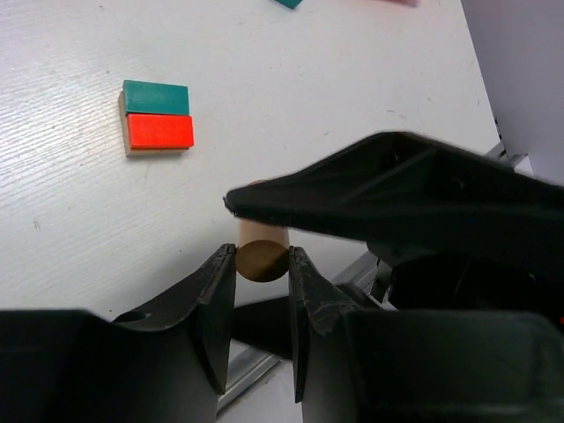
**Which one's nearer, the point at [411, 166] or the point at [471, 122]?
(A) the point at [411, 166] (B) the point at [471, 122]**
(A) the point at [411, 166]

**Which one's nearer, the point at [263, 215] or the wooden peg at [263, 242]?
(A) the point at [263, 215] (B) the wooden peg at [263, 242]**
(A) the point at [263, 215]

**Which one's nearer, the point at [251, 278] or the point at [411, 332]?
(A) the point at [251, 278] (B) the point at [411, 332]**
(B) the point at [411, 332]

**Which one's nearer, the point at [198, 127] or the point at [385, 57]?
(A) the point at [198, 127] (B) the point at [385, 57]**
(A) the point at [198, 127]

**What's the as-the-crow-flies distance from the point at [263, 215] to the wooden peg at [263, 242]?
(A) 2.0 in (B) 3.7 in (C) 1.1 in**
(C) 1.1 in

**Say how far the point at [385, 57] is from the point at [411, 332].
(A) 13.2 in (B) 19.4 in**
(B) 19.4 in

